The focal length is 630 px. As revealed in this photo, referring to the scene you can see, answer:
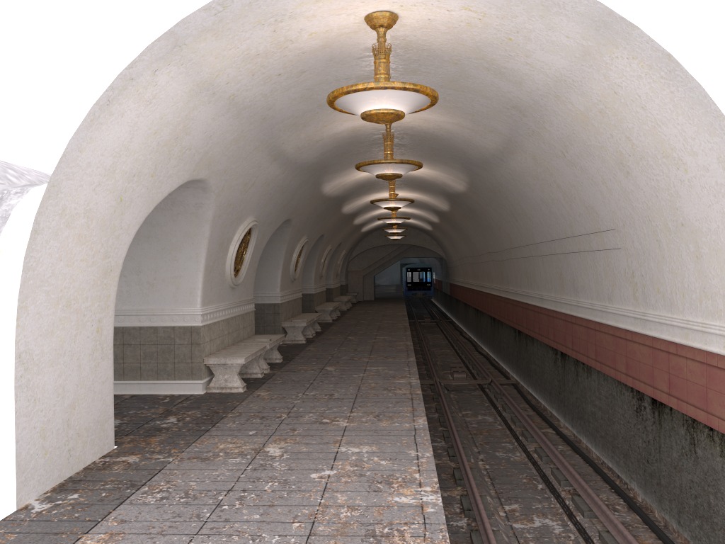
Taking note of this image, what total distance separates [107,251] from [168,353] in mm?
3398

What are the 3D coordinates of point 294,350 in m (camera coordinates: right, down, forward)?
(-1.50, 1.71, 13.75)

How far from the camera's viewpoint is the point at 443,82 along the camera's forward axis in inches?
293

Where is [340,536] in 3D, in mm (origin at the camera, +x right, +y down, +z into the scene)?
(-141, 1728, 4102)

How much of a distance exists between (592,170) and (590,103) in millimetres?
1370

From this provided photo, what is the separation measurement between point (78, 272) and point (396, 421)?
12.3ft

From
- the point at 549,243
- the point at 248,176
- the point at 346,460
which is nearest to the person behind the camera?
the point at 346,460

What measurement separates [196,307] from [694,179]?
6.51 metres

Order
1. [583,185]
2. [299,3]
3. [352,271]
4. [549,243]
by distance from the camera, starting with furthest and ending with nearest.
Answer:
1. [352,271]
2. [549,243]
3. [583,185]
4. [299,3]

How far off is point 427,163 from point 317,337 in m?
5.71

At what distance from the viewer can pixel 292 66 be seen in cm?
640

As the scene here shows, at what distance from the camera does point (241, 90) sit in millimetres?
6331

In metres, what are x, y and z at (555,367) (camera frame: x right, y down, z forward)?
(3.55, 1.75, 11.54)

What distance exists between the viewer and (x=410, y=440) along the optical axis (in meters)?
6.38

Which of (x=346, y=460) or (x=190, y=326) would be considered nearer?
(x=346, y=460)

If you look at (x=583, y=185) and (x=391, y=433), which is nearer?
(x=391, y=433)

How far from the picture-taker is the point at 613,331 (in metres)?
8.09

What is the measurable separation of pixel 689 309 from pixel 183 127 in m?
5.13

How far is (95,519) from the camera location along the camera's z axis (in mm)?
4449

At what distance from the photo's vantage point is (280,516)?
445 centimetres

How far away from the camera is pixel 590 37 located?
490 cm

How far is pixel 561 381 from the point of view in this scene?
11.2 metres

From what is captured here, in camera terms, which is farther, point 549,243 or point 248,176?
point 549,243
